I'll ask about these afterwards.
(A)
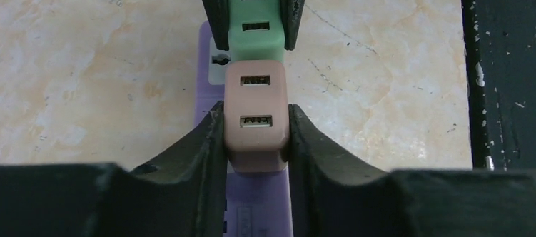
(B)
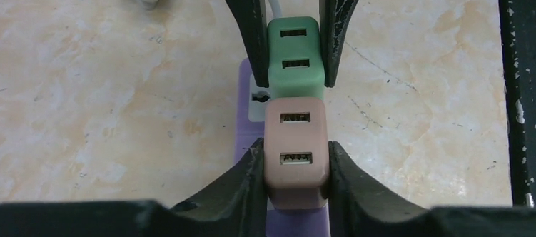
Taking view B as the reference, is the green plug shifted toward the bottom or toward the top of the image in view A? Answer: Toward the top.
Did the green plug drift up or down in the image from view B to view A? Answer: Up.
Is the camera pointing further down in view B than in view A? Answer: No.
